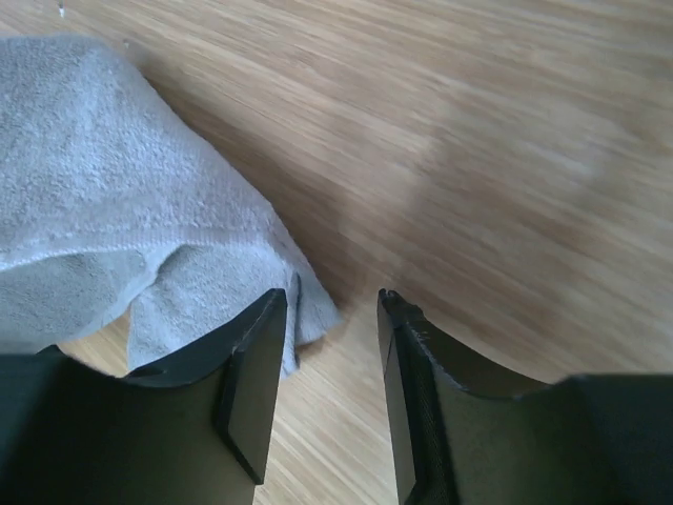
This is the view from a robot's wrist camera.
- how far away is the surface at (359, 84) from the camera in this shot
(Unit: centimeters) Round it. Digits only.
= 14
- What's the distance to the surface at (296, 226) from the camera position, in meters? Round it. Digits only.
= 0.17
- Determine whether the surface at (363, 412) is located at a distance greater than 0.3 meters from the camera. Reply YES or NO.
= NO.
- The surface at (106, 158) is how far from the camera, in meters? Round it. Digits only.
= 0.15
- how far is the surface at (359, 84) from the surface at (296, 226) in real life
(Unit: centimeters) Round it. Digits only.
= 6
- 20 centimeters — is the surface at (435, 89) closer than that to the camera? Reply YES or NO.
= YES.
